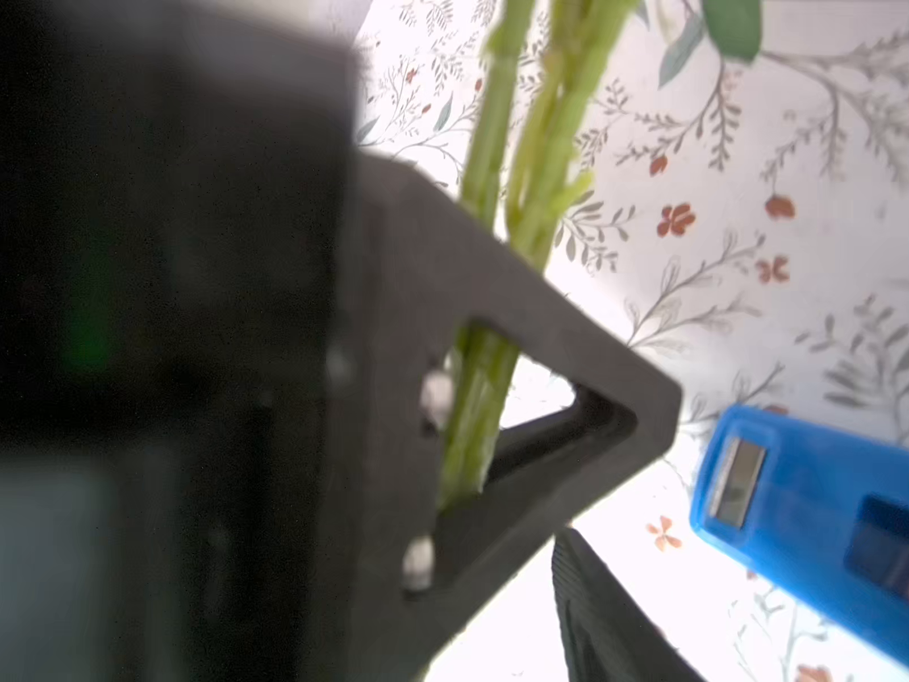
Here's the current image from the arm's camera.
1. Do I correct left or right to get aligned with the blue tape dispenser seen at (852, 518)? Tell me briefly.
It's right for the blue tape dispenser seen at (852, 518).
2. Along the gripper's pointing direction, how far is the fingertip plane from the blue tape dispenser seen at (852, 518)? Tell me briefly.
Still 1.6 centimeters.
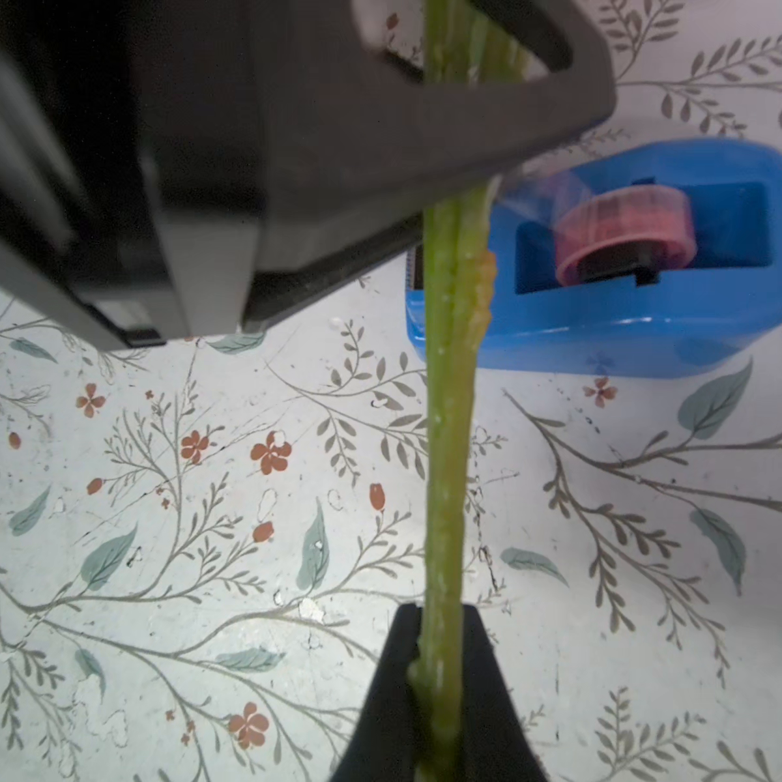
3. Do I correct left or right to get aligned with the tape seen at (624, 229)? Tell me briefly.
It's right for the tape seen at (624, 229).
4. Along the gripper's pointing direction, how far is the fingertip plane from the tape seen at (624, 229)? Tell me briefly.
Still 5.0 centimeters.
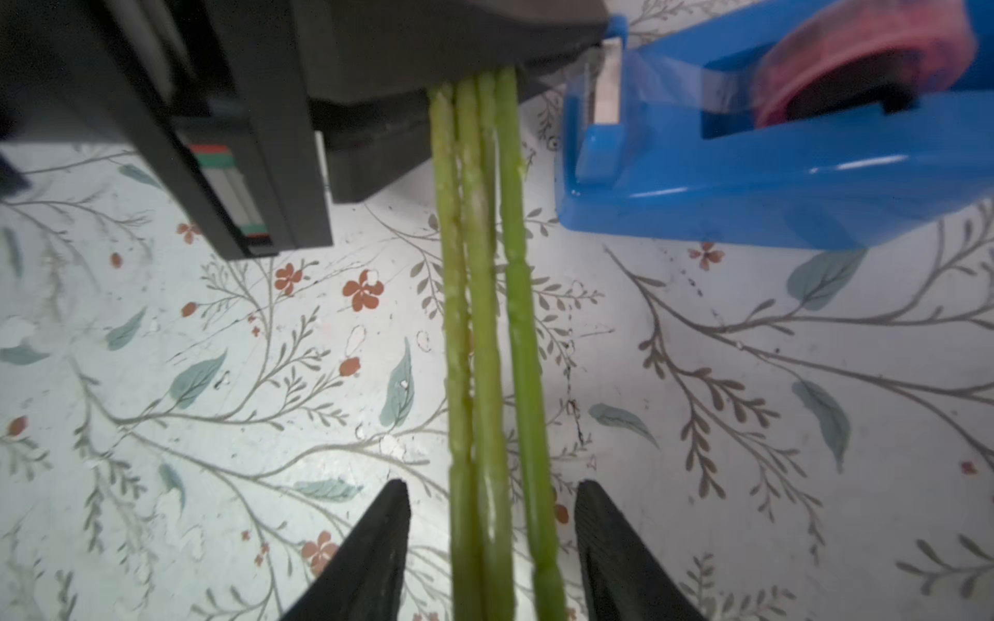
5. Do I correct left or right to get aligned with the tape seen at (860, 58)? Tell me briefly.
It's right for the tape seen at (860, 58).
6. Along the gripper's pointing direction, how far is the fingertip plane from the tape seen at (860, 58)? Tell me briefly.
Still 3.0 centimeters.
